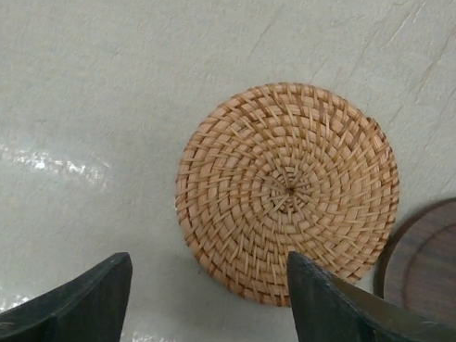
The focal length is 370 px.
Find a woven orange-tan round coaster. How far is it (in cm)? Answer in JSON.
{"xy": [287, 170], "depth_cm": 17.8}
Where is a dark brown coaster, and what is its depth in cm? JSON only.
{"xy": [439, 269], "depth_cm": 17.5}
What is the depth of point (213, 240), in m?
0.178
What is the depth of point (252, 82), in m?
0.179
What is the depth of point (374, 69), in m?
0.178
